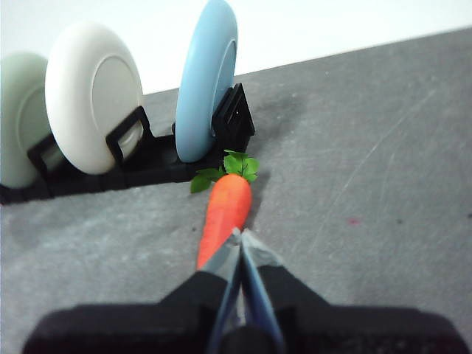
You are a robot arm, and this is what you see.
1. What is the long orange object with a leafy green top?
A toy carrot
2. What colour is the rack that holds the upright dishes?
Black
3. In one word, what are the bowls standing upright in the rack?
Plates
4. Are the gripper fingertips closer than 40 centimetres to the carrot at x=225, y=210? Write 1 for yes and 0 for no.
1
